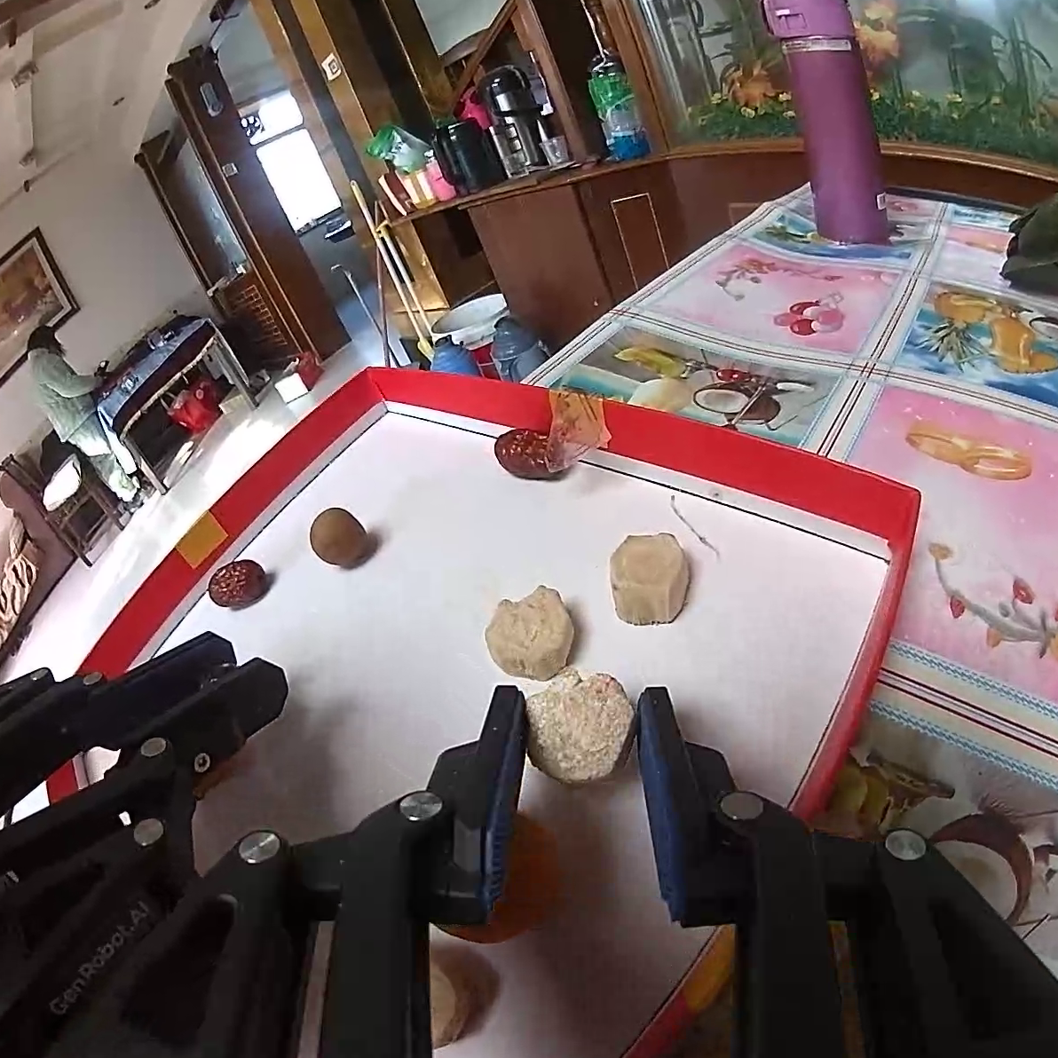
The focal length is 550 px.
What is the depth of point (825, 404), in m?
0.210
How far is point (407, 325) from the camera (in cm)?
199.7
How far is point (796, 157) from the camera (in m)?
0.882
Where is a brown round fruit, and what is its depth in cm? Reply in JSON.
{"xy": [337, 539], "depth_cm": 18.8}
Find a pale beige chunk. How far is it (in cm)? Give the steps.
Location: (648, 566)
Edge pixels: (647, 536), (652, 623)
Apparent span = sqrt((652 - 647)^2 + (623 - 536)^2) = 87 px
True span ≈ 2.5 cm
Depth = focal length * true span / apparent span = 550 * 2.5 / 87 = 15.8 cm
